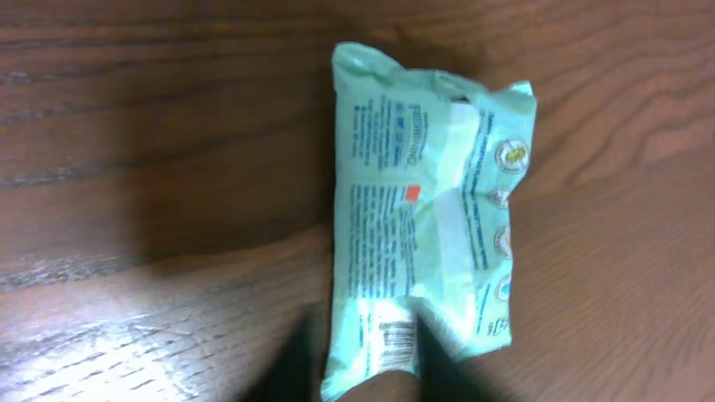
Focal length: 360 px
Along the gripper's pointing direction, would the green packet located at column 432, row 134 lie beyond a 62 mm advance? No
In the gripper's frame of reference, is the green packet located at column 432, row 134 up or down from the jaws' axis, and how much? Up 41 mm
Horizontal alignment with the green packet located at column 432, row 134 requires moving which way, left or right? Right
